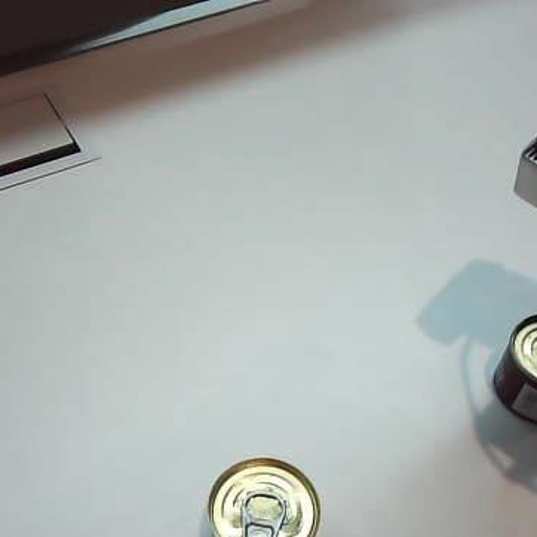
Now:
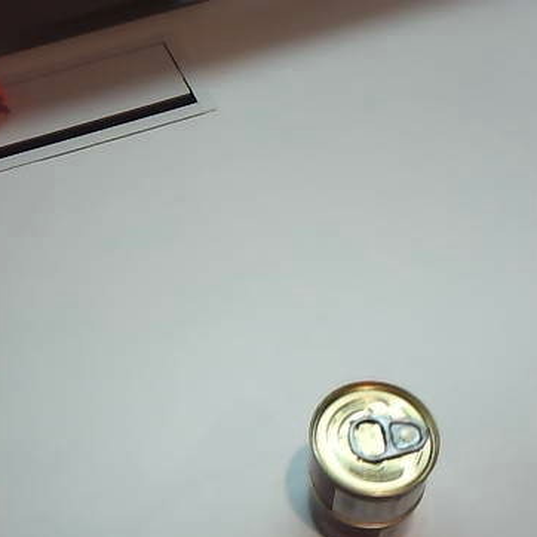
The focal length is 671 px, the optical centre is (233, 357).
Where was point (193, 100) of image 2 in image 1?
[77, 149]
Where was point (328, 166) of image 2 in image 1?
[213, 210]
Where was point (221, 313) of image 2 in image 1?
[115, 360]
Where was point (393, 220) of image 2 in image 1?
[278, 258]
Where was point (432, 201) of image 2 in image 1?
[313, 238]
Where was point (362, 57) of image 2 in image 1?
[240, 103]
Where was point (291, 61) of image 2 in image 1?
[172, 109]
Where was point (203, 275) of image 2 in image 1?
[96, 323]
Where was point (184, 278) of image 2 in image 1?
[76, 327]
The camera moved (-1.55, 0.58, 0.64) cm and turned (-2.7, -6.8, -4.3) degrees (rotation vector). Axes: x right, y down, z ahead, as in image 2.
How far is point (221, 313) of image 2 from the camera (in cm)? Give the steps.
Match in image 1: (115, 360)
Lens distortion: small
With the camera's turn undone = (115, 360) rotated by (2.7, 6.8, 4.3) degrees = (197, 323)
Disparity in x = 197 - 221 = -24 px
Pixels from centre = 197 - 233 = -36 px
Depth = (focal length · move right - pixels from centre · move ahead) / disparity = (671 · (-1.55) - (-36) · 0.64) / (-24) = (-1040.05 - (-23.04)) / (-24) = -1017.01 / (-24) = 42.4 cm
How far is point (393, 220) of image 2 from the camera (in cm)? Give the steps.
Match in image 1: (278, 258)
Lens distortion: small
With the camera's turn undone = (278, 258) rotated by (2.7, 6.8, 4.3) degrees = (368, 230)
Disparity in x = 368 - 393 = -25 px
Pixels from centre = 368 - 233 = 135 px
Depth = (focal length · move right - pixels from centre · move ahead) / disparity = (671 · (-1.55) - 135 · 0.64) / (-25) = (-1040.05 - 86.4) / (-25) = -1126.45 / (-25) = 45.1 cm
